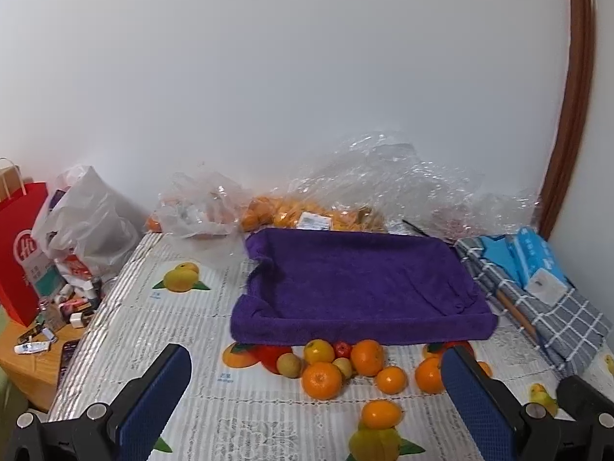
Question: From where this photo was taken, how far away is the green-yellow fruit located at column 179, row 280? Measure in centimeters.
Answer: 41.3 cm

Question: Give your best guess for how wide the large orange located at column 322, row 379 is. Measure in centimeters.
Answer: 4.2 cm

